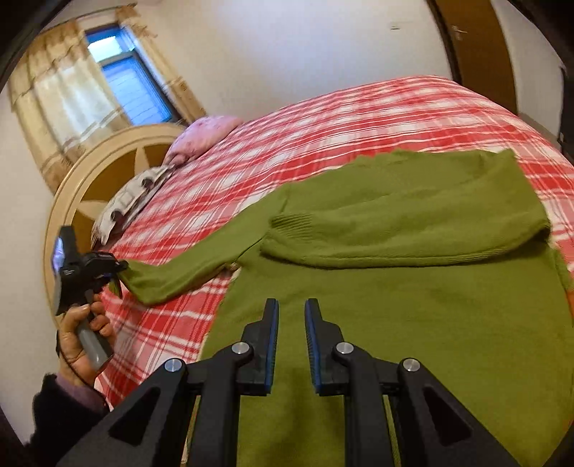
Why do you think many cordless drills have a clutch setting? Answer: It limits the turning force so screws aren't overdriven or stripped.
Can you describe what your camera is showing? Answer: I see a bedroom with a checked bed partly covered by a rumpled green blanket, a curved headboard by a curtained window, a person's hand holding a dark tool-like device at the left, and my dark gripper jaws at the bottom.
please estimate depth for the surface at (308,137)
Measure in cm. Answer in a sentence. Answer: I'd say 55.4 cm.
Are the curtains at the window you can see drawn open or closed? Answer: Drawn open
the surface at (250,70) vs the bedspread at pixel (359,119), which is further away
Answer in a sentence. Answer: The surface at (250,70) is the more distant one.
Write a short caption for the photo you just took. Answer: A green blanket lies across a bed with a red and white checked cover in an attic-style bedroom.
